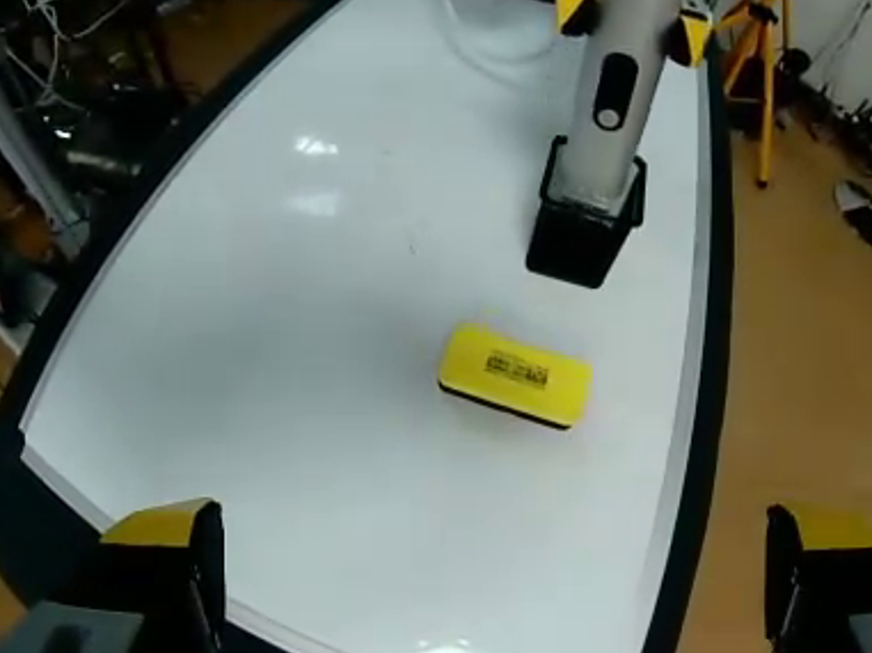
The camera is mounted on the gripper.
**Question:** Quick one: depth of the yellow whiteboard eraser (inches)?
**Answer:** The yellow whiteboard eraser sits about 13.9 inches away.

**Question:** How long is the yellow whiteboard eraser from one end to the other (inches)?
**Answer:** close to 4.3 inches

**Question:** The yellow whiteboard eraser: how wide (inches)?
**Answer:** About 2.0 inches, judging by the image.

